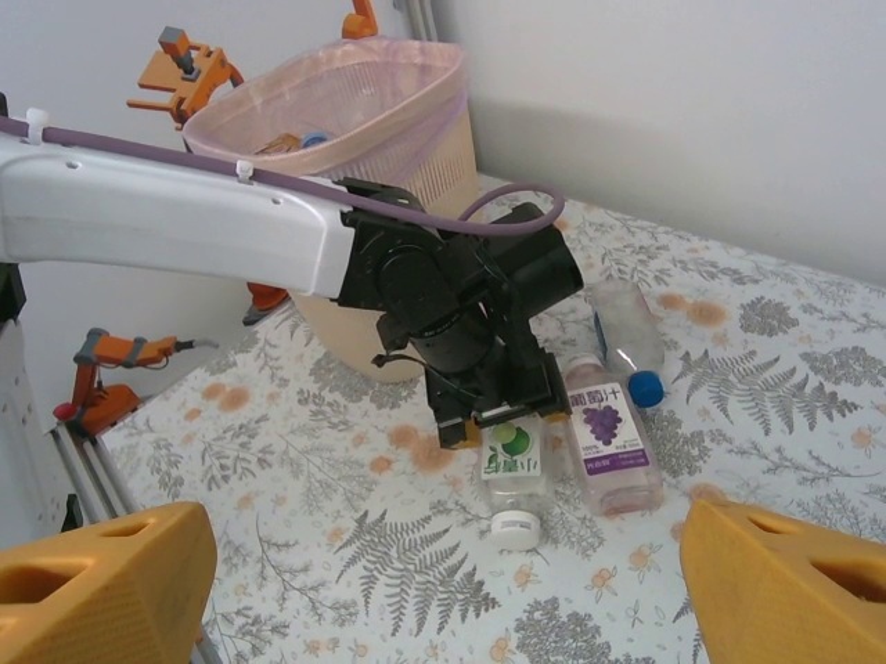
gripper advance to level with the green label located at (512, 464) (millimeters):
307
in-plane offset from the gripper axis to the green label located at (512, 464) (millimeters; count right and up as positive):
59, -243
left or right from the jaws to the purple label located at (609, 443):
right
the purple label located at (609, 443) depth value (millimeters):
472
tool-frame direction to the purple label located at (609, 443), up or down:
down
